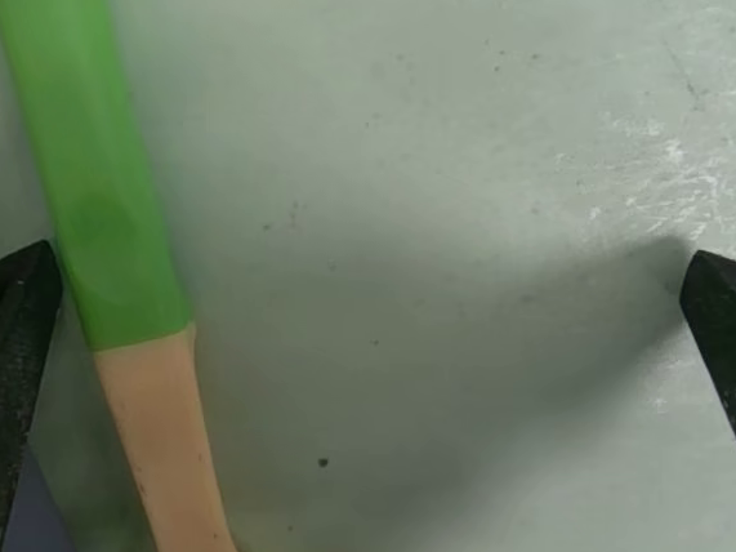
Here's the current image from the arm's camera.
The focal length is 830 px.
The real-world distance between the spot at pixel (428, 422) and the spot at pixel (324, 463) is approximately 18 mm.
Between the spot at pixel (377, 164) and the spot at pixel (664, 516), the more distant from the lens is the spot at pixel (664, 516).
Straight-line distance, the spot at pixel (664, 516) to the spot at pixel (377, 164): 78 mm.
The spot at pixel (178, 133) and the spot at pixel (629, 341) sit about 77 mm from each other.
